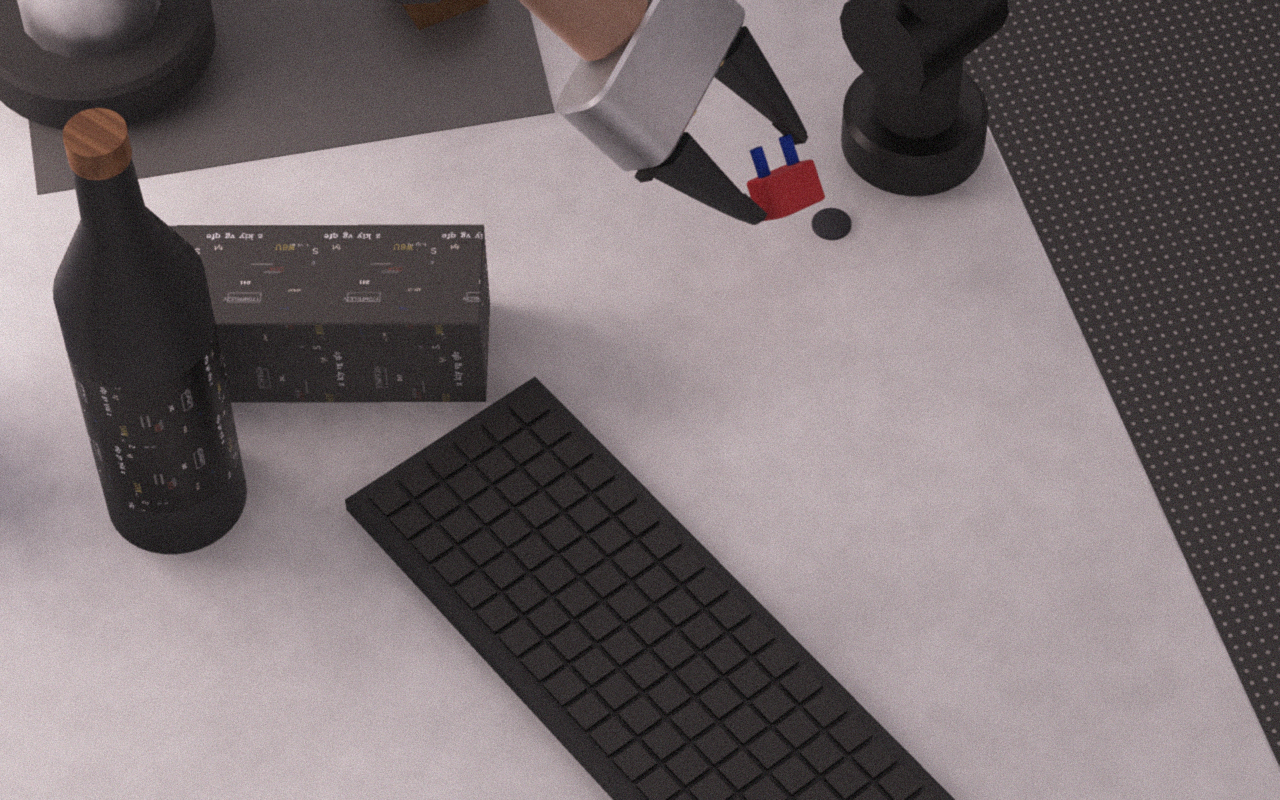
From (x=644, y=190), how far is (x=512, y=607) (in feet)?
1.00

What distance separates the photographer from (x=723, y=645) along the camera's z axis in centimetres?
165.3

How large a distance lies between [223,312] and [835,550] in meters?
0.35

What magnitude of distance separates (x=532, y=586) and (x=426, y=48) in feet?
1.32

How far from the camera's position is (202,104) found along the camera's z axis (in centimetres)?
189.8

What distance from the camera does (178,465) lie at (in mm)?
1647

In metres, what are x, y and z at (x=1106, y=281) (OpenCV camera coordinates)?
(0.431, -0.109, 2.940)

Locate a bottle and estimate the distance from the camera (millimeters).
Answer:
(145, 355), 1569 millimeters

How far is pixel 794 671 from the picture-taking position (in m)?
1.64

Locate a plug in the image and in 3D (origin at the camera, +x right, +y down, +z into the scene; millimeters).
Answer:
(784, 182), at (79, -119, 1737)

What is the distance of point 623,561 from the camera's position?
168.4 centimetres

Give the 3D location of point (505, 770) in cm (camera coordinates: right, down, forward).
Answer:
(-6.9, 19.0, 163.0)

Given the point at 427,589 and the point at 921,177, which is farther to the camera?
the point at 921,177

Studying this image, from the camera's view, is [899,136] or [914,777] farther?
[899,136]

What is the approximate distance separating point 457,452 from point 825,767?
0.28 m

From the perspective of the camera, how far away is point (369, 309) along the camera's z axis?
1715 mm

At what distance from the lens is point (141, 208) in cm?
152.9

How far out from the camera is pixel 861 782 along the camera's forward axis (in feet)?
5.26
